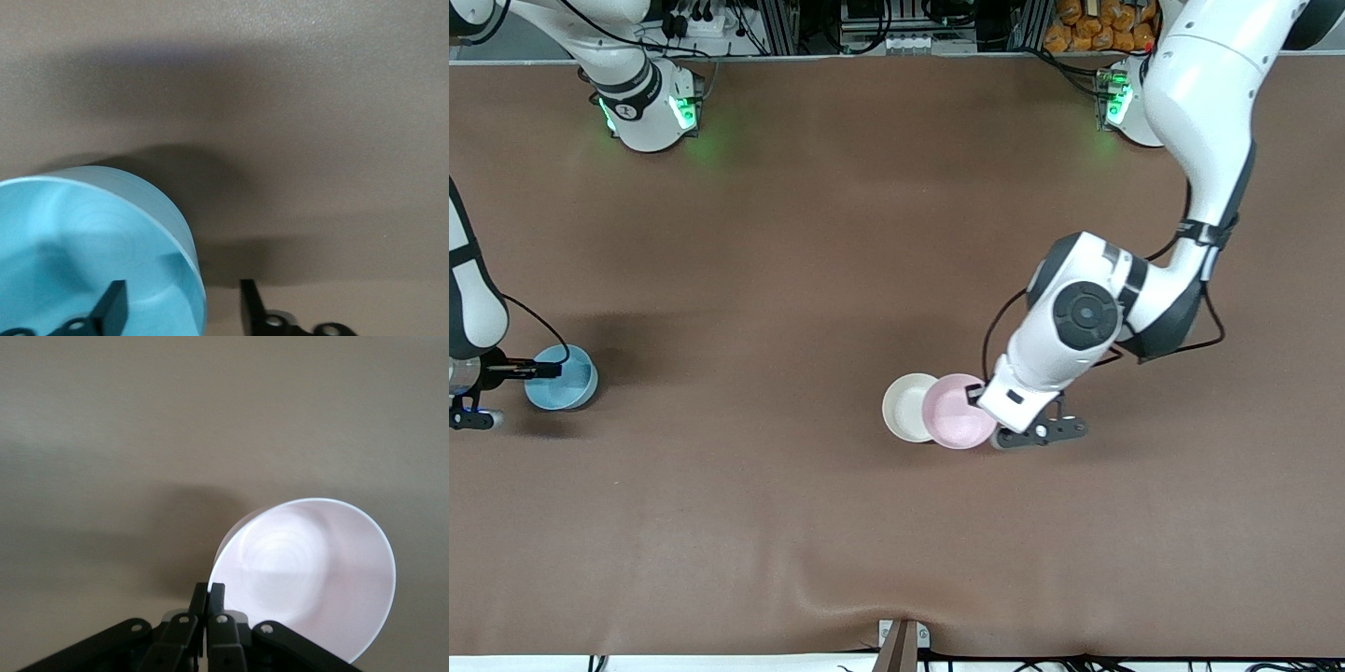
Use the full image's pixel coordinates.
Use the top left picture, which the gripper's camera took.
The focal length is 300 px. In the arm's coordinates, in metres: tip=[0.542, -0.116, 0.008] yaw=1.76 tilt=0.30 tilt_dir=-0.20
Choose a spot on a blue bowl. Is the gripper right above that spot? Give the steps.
Blue bowl: at (46, 262)
Where the gripper would land: (184, 292)
Offset right in the picture ≈ -0.080 m
Offset up in the picture ≈ 0.011 m
Picture right, in the arm's axes = (cos(yaw), sin(yaw)) = (cos(1.76), sin(1.76)) = (-0.188, 0.982)
Picture up, in the arm's axes = (-sin(yaw), cos(yaw)) = (-0.982, -0.188)
Move = offset right × picture right + offset up × picture up = -0.080 × (-0.188, 0.982) + 0.011 × (-0.982, -0.188) = (0.004, -0.081) m
Target = tip + move = (0.542, -0.116) + (0.004, -0.081) = (0.546, -0.197) m
Distance to move = √(0.004² + (-0.081)²) = 0.081 m
Lined up (within 0.02 m)? 0.081 ≥ 0.02, so no
